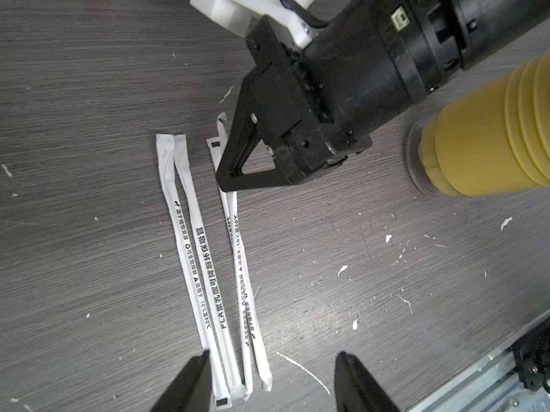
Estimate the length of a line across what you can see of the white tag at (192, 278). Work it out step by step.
Real size ≈ 23.1 cm
Edges: (161, 134), (220, 407)
Size in pixels = √((220 - 161)² + (407 - 134)²) = 279 px
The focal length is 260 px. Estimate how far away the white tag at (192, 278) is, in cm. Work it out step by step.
Distance = focal length × real size / size in pixels = 260 × 23.1 / 279 = 21.5 cm
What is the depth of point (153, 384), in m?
0.219
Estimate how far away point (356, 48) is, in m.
0.116
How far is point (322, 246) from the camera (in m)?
0.283
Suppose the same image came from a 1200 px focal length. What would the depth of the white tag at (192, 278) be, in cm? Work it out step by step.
Distance = focal length × real size / size in pixels = 1200 × 23.1 / 279 = 99.4 cm
